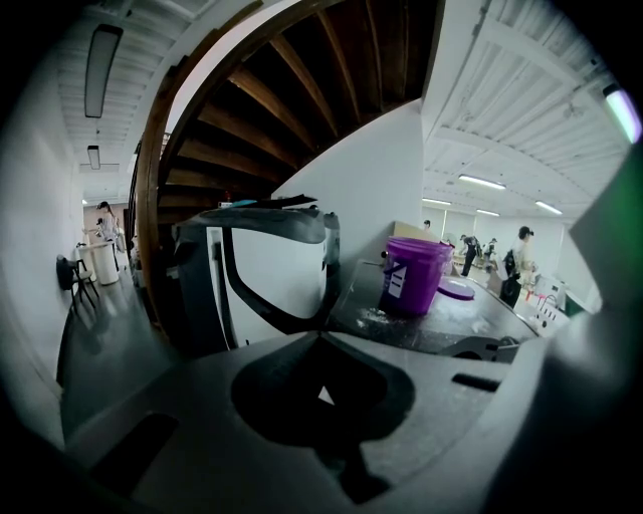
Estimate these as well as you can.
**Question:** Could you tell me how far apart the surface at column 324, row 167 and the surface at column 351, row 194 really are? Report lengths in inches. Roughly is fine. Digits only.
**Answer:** 17

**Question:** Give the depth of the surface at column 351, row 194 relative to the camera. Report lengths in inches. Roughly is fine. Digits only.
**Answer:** 59

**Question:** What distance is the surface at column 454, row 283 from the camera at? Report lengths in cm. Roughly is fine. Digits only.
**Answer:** 50

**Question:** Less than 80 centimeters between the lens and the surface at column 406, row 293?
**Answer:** yes

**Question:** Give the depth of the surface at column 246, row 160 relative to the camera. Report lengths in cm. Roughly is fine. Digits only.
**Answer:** 115

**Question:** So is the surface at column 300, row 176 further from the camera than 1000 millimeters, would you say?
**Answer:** yes

